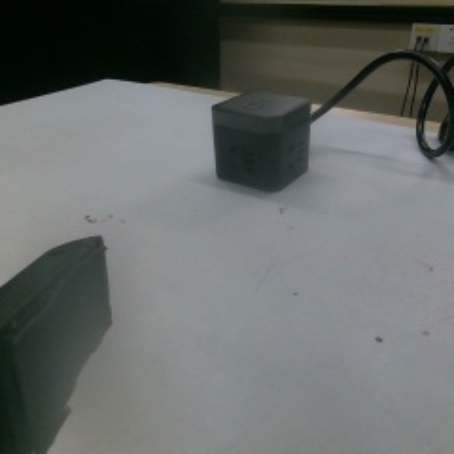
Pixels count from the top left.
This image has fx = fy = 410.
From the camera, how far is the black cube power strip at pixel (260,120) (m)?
0.281 metres
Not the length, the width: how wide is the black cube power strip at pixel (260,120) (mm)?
73 millimetres
